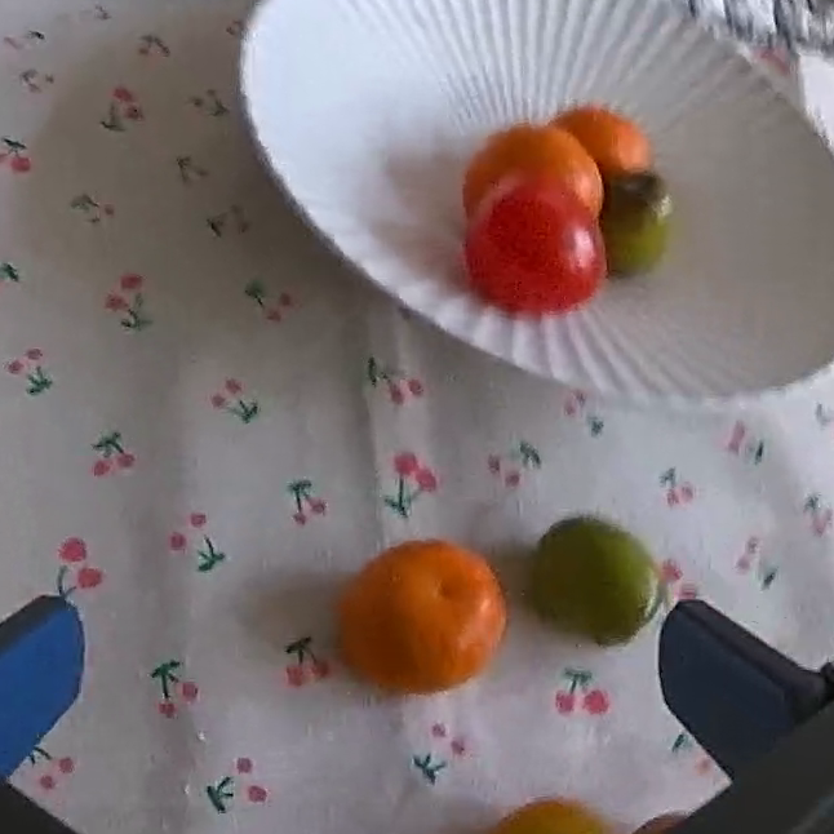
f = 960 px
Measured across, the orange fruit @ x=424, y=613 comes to 3.6 centimeters.
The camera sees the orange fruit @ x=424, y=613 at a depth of 19.7 centimeters.
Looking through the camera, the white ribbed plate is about 30.9 centimeters away.
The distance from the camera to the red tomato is 23.7 centimeters.
